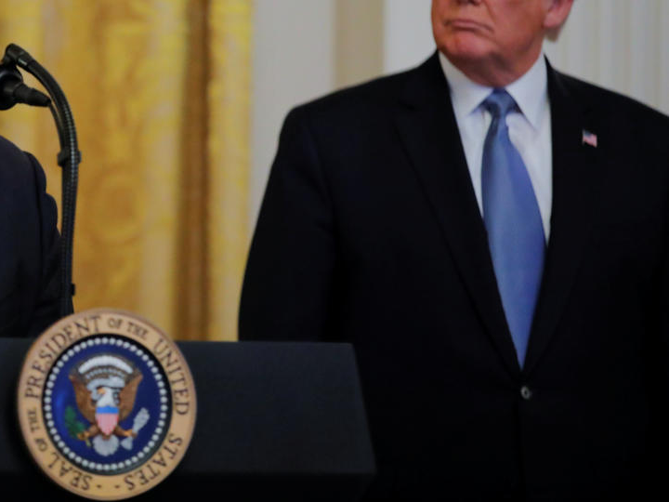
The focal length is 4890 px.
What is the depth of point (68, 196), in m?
4.44
